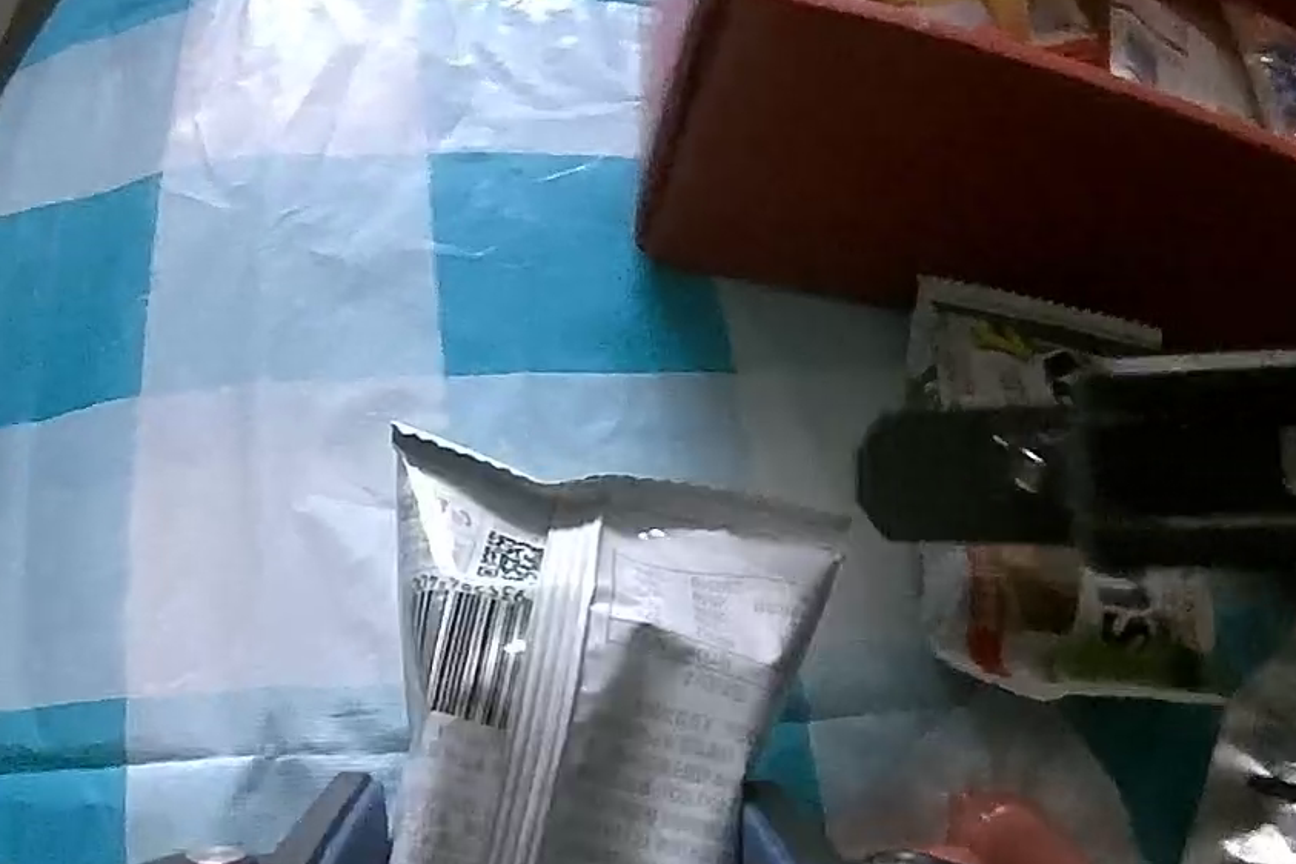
Question: Does the barcode located at (474, 632) fit in 0.03 metres of space side to side?
Answer: yes

Question: Please estimate how far the red box located at (841, 146) lies from the barcode located at (474, 632). Tell me briefly.
Answer: Straight line: 0.108 metres.

Question: What is the distance between the camera and the red box? Tell me briefly.
Answer: Around 0.186 metres.

